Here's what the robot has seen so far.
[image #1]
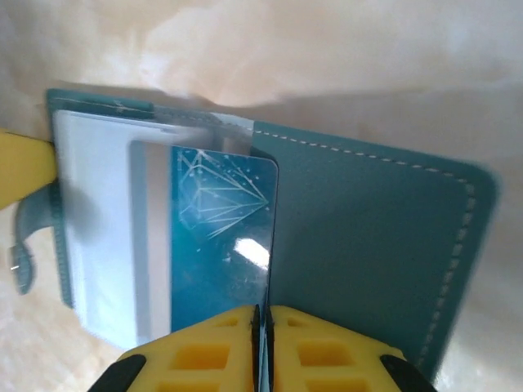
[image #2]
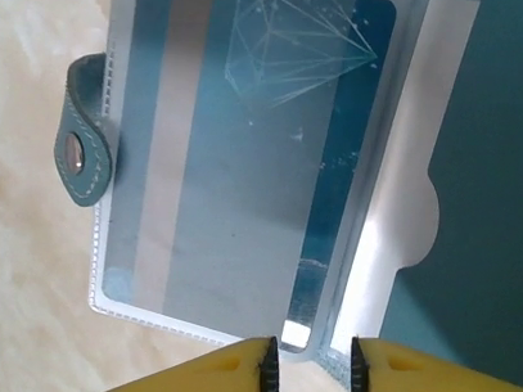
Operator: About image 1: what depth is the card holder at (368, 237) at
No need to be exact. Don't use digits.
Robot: Three inches.
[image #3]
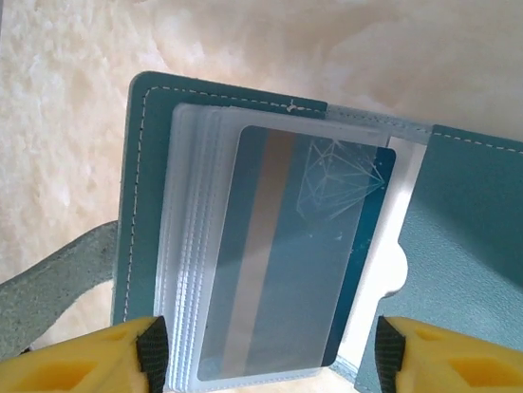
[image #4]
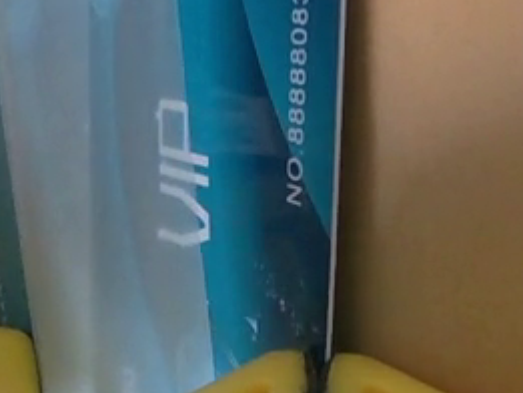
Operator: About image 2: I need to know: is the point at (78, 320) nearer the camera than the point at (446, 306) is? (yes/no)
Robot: No.
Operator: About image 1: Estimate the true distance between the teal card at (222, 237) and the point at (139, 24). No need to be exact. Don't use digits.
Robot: Three inches.
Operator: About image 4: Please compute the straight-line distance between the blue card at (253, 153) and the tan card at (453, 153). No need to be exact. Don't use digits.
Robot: One inch.
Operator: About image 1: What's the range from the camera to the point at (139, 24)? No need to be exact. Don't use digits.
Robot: Four inches.
